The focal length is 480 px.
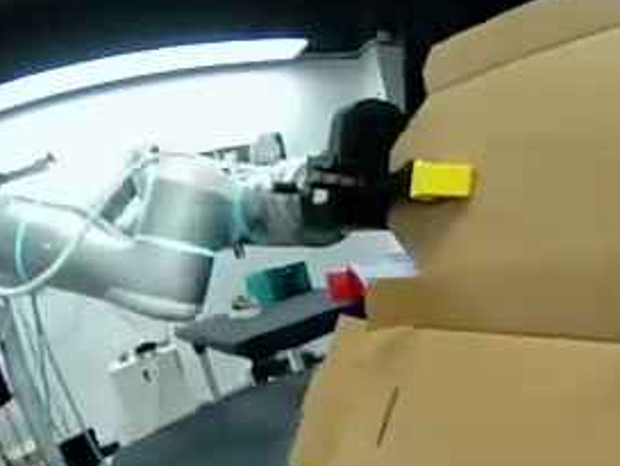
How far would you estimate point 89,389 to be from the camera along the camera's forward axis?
2.633m

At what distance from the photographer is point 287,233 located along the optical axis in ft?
1.621

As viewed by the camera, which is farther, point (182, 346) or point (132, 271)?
point (182, 346)

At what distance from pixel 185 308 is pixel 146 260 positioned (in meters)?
0.063

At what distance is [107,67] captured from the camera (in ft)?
9.217

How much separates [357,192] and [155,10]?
11.724 ft

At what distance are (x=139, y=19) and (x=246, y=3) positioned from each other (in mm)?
859

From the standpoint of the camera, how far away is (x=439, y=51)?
1.142 ft

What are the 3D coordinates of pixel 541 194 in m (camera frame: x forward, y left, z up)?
(0.247, -0.129, 0.025)

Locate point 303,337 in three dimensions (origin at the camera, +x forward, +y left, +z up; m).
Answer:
(1.438, 0.025, -0.316)

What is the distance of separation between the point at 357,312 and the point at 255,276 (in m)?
1.083

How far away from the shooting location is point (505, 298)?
0.263 meters

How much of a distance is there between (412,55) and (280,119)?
2689mm

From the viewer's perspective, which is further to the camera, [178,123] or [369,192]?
[178,123]

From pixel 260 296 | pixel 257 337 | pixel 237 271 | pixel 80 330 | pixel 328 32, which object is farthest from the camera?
pixel 328 32

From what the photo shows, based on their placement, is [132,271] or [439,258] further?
[132,271]

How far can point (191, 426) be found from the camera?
0.670 meters

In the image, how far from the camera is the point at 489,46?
0.979 feet

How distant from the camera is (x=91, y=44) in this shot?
3.070m

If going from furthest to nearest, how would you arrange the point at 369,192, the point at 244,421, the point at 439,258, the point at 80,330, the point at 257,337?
1. the point at 80,330
2. the point at 257,337
3. the point at 244,421
4. the point at 369,192
5. the point at 439,258

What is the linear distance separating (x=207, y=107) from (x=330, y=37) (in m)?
1.219

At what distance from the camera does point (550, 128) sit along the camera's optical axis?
0.246m

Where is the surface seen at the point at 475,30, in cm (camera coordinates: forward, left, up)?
(31.2, -10.9, 15.2)
